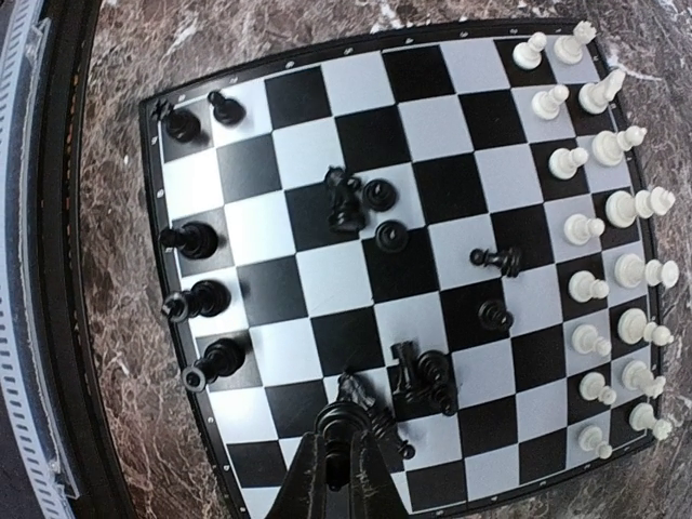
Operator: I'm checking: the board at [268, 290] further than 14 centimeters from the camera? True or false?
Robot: True
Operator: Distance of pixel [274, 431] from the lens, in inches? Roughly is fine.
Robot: 7 inches
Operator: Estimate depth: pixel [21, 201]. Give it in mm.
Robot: 206 millimeters
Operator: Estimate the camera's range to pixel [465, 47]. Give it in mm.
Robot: 169 millimeters
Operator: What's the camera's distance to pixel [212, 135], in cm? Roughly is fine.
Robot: 18 centimeters
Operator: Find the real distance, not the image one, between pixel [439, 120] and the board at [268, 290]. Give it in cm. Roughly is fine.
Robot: 12 centimeters
